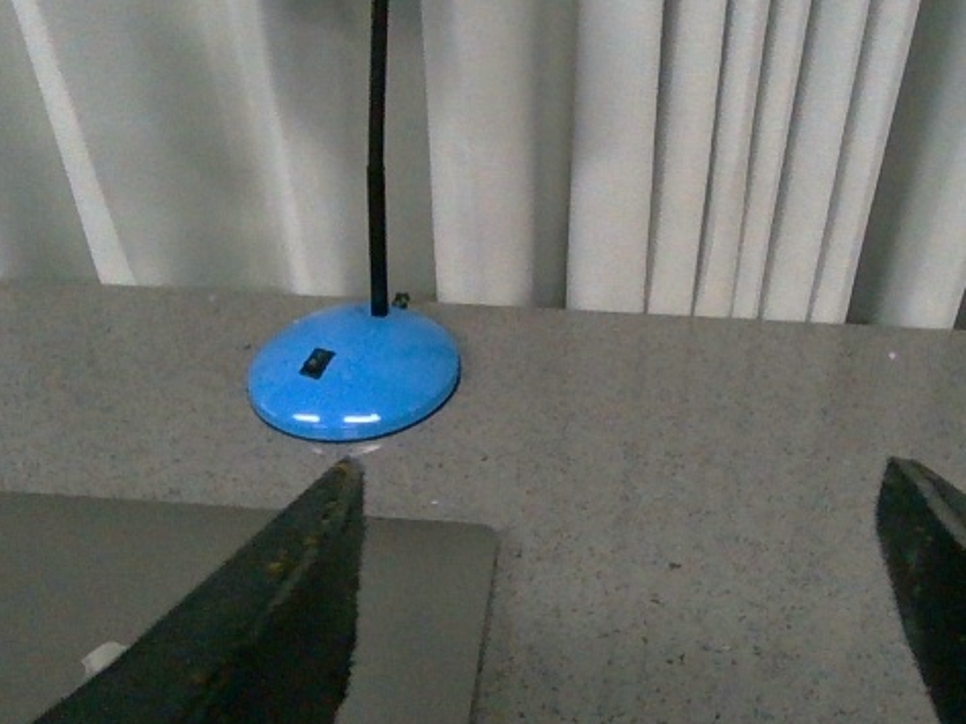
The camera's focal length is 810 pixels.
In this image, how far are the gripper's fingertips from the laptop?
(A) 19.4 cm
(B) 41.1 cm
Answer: B
